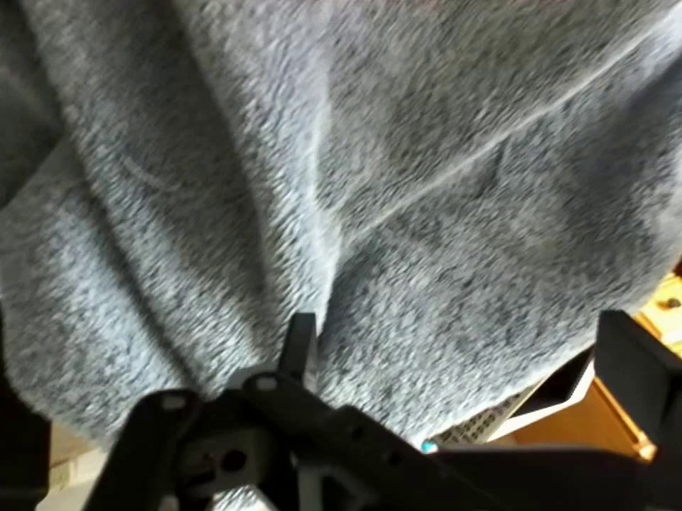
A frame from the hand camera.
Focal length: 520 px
The camera is separated from the spot at column 650, row 468 by 7.7 cm.
The spot at column 597, row 477 appears at a camera distance of 8.6 cm.
The distance from the camera to the spot at column 658, row 488 is 7.2 cm.
Out of the spot at column 195, row 446 and the spot at column 397, row 487, the one further from the camera is the spot at column 195, row 446.
Looking through the camera, the spot at column 300, row 466 is about 9.6 cm away.
The distance between the lens and the spot at column 142, row 487 is 8.5 cm.
